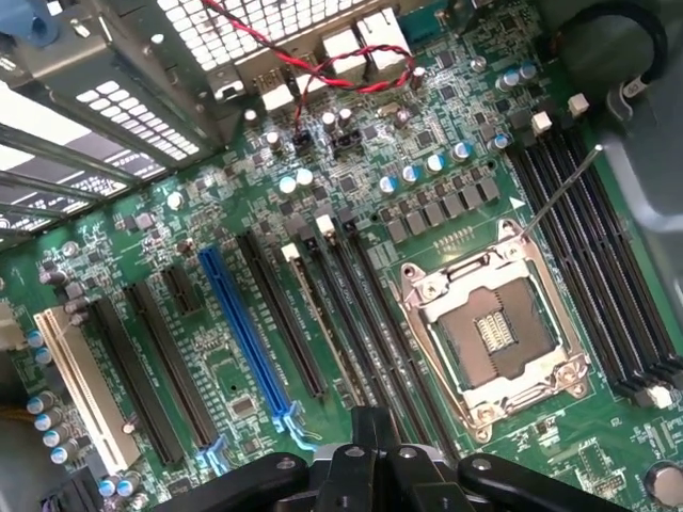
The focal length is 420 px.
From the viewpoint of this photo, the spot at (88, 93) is 0.119 m away.
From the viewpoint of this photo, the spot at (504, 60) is 0.218 m away.
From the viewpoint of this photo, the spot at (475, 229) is 0.219 m away.
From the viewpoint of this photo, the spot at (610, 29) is 0.183 m away.
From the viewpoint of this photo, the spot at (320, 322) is 0.216 m away.
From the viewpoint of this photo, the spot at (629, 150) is 0.210 m away.
